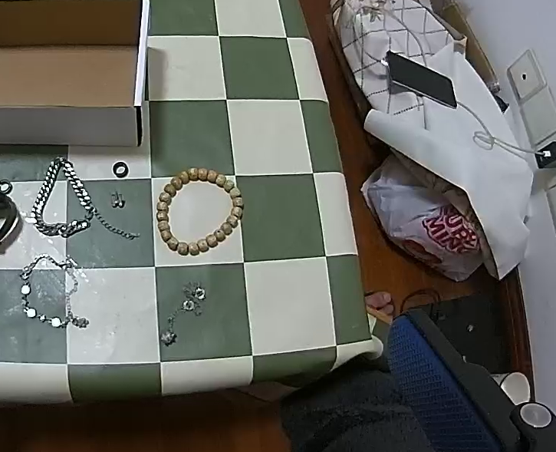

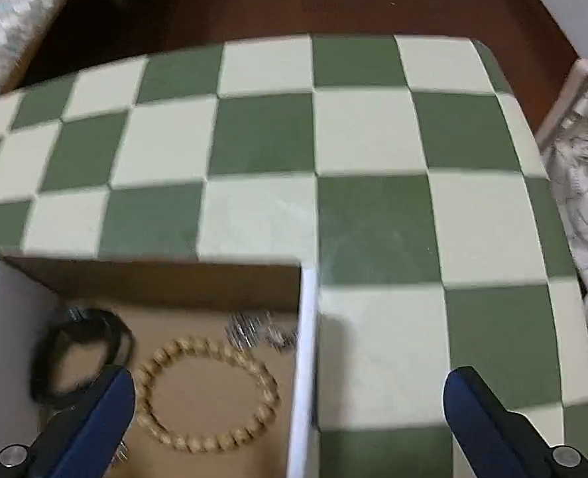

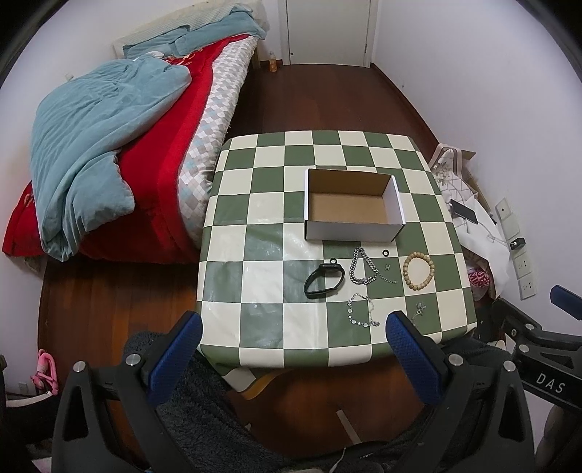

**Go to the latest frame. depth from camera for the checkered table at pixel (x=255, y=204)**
472 mm

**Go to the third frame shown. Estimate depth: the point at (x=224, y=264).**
417 mm

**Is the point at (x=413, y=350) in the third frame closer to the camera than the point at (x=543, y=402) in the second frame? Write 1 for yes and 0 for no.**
1

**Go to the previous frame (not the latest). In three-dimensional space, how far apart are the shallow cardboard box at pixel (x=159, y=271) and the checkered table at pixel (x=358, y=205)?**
133 mm

